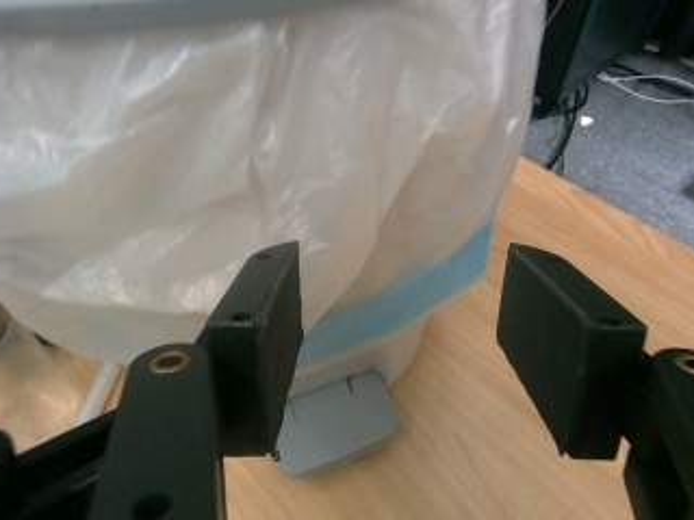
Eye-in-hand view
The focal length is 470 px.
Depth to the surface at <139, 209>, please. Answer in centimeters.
~10.8 centimetres
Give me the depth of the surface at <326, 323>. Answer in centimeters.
~18.2 centimetres
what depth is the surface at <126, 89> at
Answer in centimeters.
~8.7 centimetres
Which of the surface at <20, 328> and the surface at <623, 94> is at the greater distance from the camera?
the surface at <623, 94>
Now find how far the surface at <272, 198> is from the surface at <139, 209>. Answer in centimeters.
~3.0 centimetres
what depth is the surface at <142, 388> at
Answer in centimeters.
~6.3 centimetres
